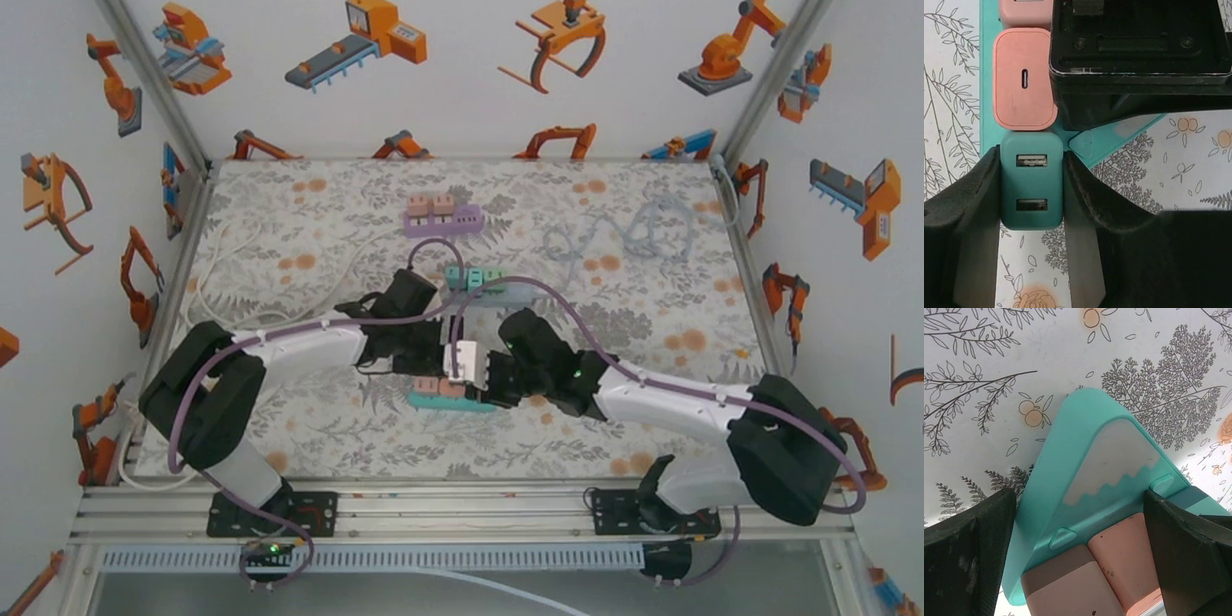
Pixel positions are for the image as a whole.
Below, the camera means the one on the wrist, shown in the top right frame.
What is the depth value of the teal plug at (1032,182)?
about 126 millimeters
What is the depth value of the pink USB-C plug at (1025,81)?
about 132 millimeters
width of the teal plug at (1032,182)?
about 19 millimeters
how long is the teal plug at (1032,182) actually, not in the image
about 38 millimeters
